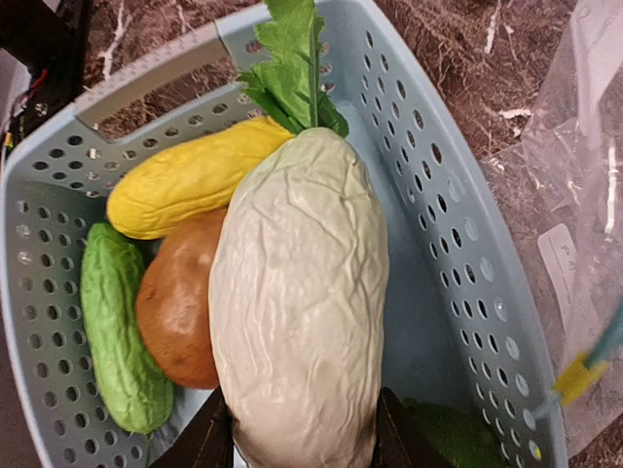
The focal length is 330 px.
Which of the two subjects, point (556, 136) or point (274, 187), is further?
point (556, 136)

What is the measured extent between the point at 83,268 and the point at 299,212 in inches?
5.87

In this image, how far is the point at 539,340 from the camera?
0.082 metres

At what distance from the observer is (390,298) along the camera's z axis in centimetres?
16.9

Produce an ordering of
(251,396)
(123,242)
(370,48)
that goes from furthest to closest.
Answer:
(123,242) → (370,48) → (251,396)

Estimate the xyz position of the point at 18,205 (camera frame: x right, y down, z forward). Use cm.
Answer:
(-15.6, -1.6, 13.7)

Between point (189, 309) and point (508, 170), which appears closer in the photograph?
point (189, 309)

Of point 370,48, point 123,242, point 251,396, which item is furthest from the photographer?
point 123,242

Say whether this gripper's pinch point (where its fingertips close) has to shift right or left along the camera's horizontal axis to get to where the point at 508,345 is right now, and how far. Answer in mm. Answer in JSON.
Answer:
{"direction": "right", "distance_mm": 73}

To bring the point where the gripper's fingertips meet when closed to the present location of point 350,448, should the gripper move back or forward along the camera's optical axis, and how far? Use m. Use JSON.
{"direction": "back", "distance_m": 0.022}

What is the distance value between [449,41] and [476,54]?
0.072 feet

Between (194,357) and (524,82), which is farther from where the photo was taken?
(524,82)

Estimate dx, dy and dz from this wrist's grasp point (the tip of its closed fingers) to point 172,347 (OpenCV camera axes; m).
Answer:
(-0.056, -0.003, 0.038)

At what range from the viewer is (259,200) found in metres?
0.082

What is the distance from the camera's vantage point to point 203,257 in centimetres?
13.4

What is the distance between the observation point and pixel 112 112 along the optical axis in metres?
0.137

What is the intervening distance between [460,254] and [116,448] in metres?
0.200

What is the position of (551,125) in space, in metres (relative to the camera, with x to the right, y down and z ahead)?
(0.170, -0.075, 0.176)

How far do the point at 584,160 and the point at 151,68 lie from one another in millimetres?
264

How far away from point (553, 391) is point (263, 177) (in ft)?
0.364

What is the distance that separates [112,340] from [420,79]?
17.8 cm

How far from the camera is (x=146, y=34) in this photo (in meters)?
0.243

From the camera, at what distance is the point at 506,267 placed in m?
0.089

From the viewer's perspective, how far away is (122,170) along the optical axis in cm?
17.5

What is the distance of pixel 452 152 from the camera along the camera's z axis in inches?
3.91

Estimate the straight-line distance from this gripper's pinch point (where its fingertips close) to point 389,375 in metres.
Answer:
0.084

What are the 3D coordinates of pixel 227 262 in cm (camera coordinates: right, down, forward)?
(-1.9, 0.7, 8.2)
